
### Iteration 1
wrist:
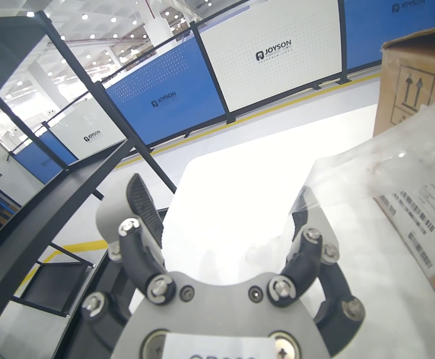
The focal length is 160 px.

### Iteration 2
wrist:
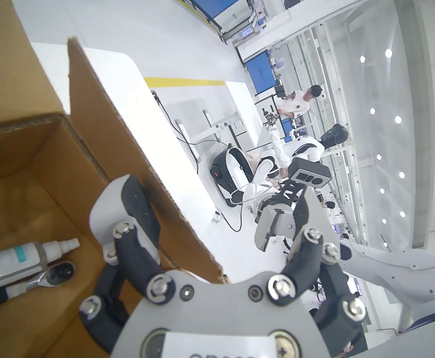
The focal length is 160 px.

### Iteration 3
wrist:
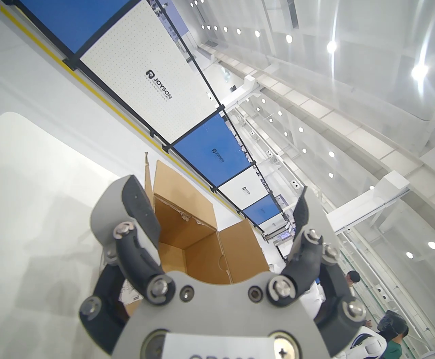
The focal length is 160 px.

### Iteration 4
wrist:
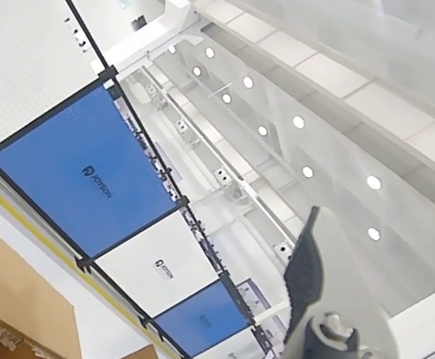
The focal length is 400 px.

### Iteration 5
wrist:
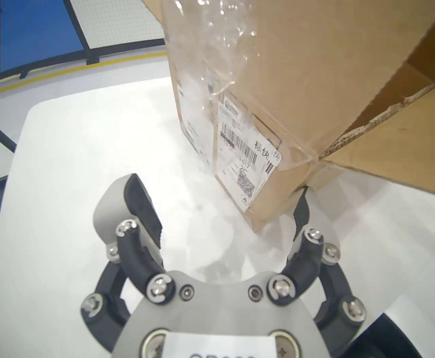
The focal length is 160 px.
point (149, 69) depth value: 1.60 m.
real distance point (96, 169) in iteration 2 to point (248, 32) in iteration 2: 7.36 m.
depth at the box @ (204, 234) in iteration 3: 0.59 m.
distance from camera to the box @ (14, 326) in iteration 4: 0.45 m.
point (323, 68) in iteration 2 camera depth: 6.28 m.
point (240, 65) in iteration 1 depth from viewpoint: 1.90 m.
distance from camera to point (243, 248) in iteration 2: 2.20 m.
